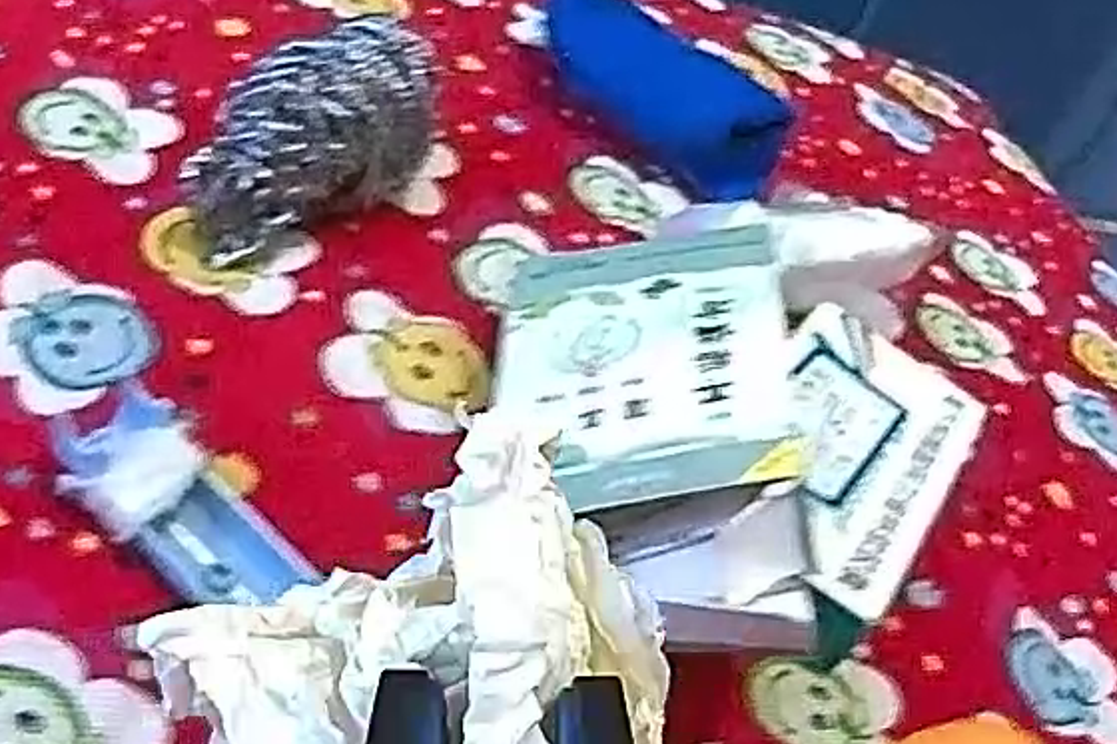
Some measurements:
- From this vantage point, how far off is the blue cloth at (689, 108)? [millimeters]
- Maybe 335 millimeters.
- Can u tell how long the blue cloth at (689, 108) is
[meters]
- Looks like 0.081 meters.
